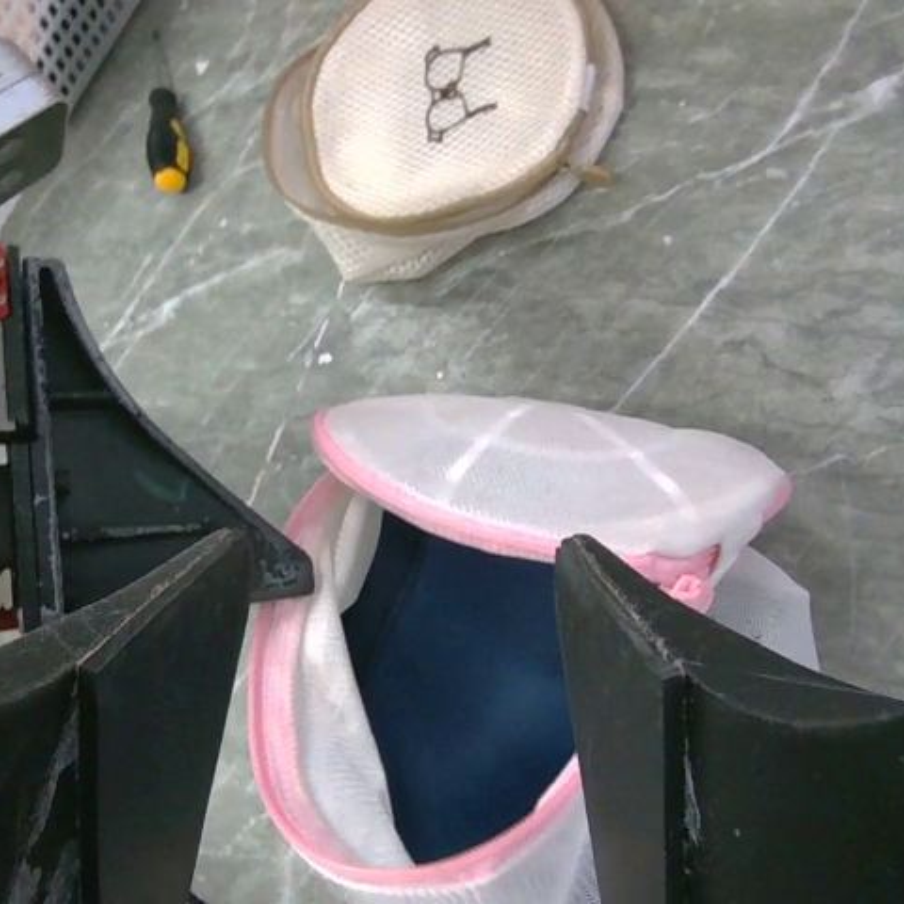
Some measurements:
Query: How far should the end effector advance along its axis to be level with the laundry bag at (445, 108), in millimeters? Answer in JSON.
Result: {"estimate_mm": 319}
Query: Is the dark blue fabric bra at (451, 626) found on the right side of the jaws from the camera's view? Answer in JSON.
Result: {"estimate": true}
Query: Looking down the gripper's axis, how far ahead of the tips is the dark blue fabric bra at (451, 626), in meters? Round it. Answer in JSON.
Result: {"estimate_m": 0.05}
